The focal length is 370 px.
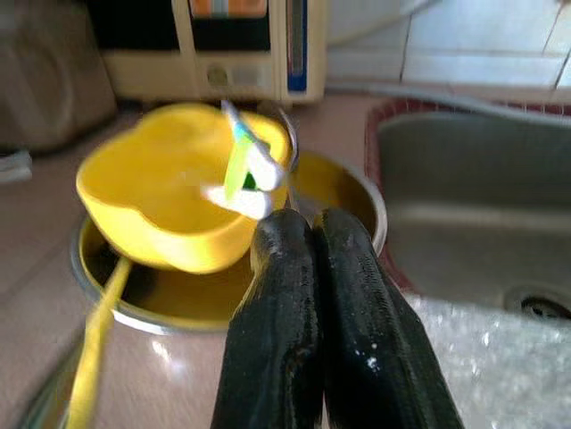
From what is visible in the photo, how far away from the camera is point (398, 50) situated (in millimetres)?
458

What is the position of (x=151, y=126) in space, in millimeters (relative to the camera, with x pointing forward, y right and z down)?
(227, -86, -54)

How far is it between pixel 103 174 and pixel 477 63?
46.1 cm

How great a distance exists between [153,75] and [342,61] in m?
0.245

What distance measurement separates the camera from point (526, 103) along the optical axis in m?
0.416

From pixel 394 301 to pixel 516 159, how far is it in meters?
0.442

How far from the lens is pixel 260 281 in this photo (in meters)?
0.068

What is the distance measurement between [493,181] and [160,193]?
0.402m

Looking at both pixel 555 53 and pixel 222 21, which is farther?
pixel 555 53

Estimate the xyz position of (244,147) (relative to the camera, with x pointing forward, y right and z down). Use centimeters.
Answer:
(19.8, -2.4, -3.6)

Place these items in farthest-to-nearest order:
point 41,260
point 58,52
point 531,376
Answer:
point 58,52
point 41,260
point 531,376

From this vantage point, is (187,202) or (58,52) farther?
(58,52)

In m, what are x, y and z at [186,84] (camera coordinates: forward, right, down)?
(0.351, -0.099, -0.124)

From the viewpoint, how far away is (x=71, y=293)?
187 millimetres

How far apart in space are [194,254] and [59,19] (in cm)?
25.9

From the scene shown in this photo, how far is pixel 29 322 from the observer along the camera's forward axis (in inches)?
6.84

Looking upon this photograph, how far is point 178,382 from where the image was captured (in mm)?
146

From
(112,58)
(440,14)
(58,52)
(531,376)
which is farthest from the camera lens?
(440,14)

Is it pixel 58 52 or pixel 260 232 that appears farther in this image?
pixel 58 52

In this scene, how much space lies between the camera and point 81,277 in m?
0.191

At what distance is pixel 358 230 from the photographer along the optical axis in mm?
82

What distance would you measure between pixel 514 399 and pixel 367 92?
0.374m

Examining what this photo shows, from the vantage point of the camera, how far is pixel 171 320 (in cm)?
16.3
